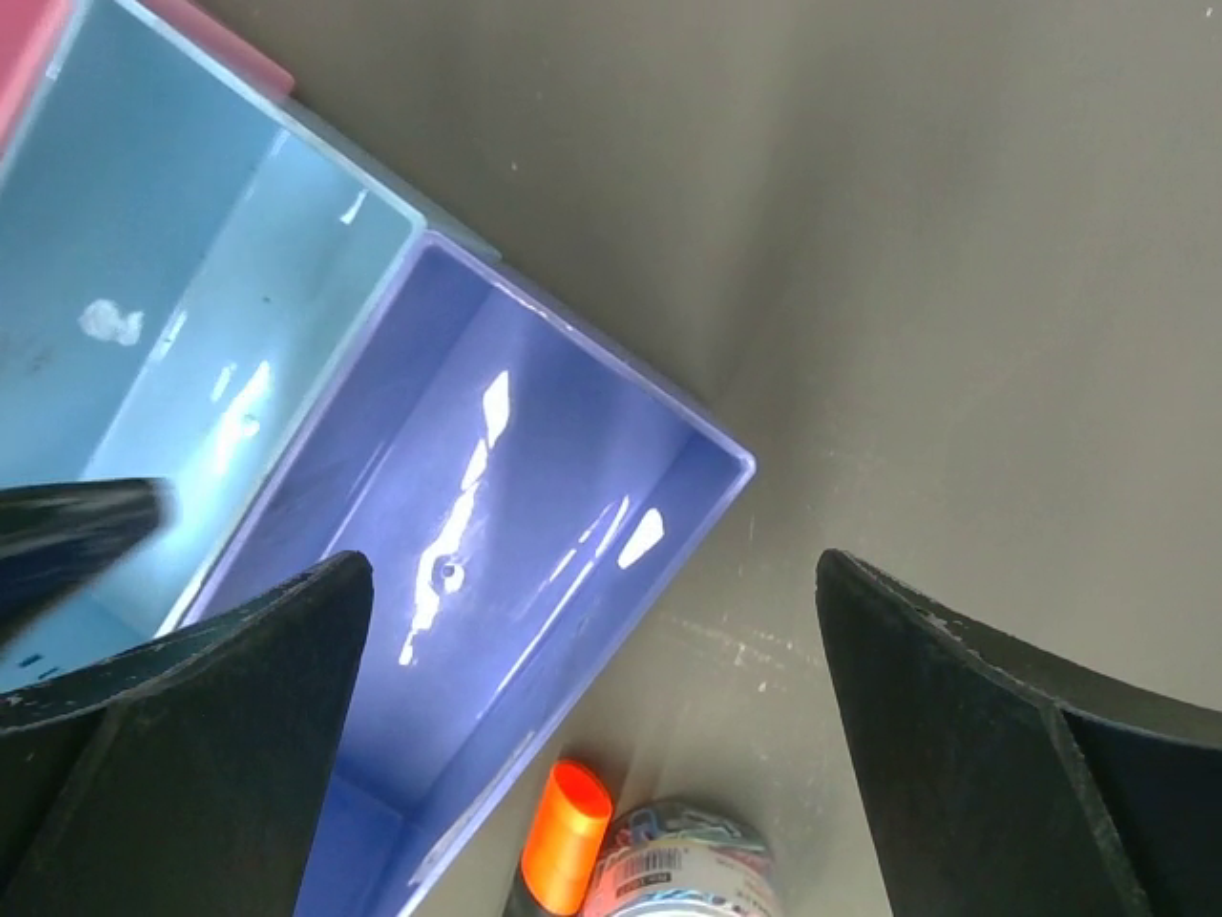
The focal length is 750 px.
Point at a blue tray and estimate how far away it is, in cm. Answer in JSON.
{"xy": [524, 488], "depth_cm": 21.3}
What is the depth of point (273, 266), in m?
0.208
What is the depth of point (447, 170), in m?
0.203
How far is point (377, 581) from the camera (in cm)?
22.2
